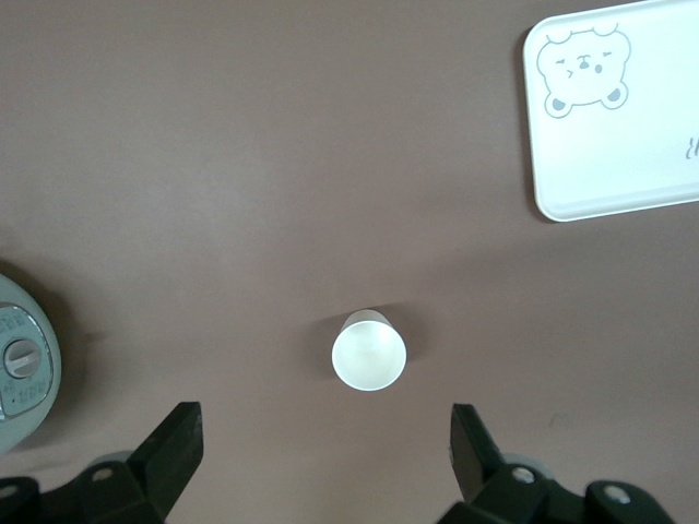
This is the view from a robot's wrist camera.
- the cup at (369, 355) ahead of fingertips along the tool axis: 28 cm
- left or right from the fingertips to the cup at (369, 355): Right
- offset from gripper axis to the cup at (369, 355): 3 cm right, then 5 cm down
